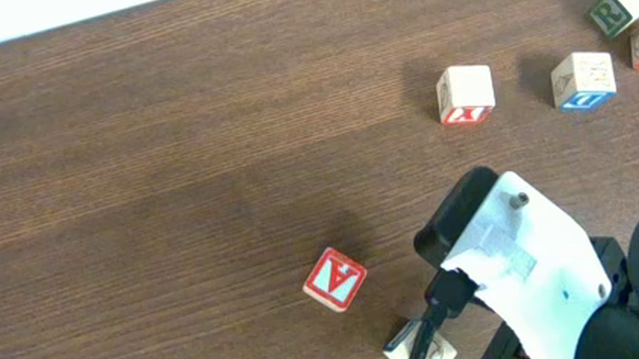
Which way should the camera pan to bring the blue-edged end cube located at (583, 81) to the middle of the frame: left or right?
right
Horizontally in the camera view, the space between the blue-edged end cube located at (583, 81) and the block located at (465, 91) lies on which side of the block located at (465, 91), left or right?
right
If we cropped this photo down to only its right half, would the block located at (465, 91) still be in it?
yes
